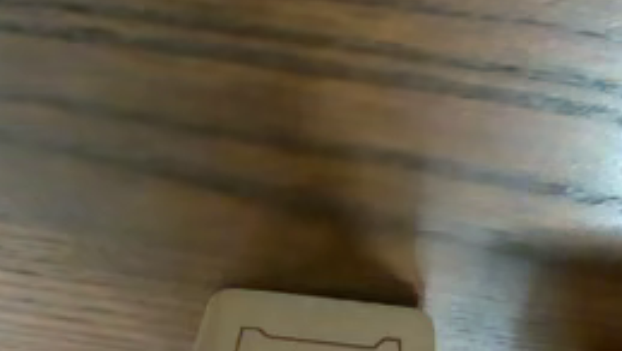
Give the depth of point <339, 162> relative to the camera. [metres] 0.091
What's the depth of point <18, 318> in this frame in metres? 0.111
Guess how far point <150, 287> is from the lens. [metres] 0.106
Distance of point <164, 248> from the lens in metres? 0.101
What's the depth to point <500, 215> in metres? 0.096
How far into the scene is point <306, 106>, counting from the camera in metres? 0.087
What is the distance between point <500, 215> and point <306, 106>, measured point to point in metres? 0.028
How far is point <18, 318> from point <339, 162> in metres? 0.054
